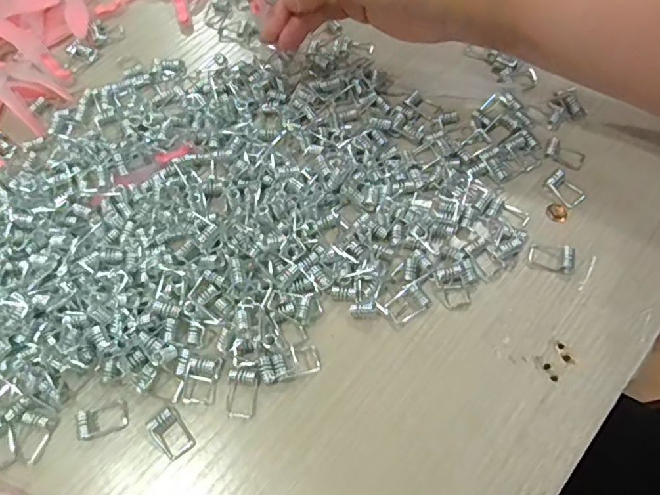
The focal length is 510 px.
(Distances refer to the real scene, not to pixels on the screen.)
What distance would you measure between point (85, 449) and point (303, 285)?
0.438 feet

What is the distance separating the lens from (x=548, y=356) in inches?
9.99

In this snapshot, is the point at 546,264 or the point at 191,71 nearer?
the point at 546,264

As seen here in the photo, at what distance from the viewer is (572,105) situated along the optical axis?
312mm

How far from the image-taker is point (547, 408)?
0.243 metres

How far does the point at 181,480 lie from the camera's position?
239 mm

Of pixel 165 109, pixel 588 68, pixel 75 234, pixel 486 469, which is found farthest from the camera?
pixel 165 109

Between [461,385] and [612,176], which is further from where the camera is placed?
[612,176]

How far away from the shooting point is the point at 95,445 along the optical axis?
24.9 centimetres

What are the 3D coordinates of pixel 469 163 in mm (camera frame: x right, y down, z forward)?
(83, -50, 302)

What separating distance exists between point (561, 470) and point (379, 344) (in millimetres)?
100

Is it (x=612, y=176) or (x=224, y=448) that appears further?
(x=612, y=176)

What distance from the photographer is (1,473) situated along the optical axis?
246 millimetres

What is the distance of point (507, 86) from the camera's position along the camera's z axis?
32.5 centimetres

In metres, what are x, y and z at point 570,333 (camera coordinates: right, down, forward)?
(0.122, 0.044, 0.258)

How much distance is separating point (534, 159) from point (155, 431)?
255mm

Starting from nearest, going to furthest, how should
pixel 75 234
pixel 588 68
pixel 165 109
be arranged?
pixel 588 68, pixel 75 234, pixel 165 109

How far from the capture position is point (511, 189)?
296 millimetres

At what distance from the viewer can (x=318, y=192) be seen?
29.5 cm

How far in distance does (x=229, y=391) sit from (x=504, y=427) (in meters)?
0.135

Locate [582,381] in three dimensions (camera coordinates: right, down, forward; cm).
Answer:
(12.3, 6.5, 24.8)

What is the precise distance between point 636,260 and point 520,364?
0.090 metres

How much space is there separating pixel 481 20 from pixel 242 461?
24.9 cm
